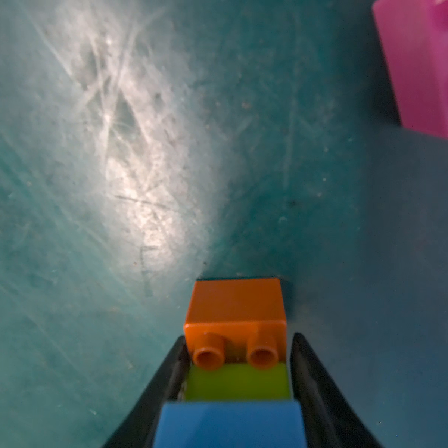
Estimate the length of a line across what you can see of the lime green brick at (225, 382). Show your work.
Real size ≈ 3.1 cm
Opposite edges: (185, 384), (288, 381)
Size in the image = sqrt((288 - 185)^2 + (384 - 381)^2) = 103 px
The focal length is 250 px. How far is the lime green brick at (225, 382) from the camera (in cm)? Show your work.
Distance = focal length * real size / size in the image = 250 * 3.1 / 103 = 7.5 cm
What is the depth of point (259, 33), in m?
0.064
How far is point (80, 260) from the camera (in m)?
0.092
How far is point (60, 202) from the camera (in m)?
0.084
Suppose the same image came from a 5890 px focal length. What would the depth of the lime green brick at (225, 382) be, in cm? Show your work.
Distance = focal length * real size / size in the image = 5890 * 3.1 / 103 = 177.3 cm
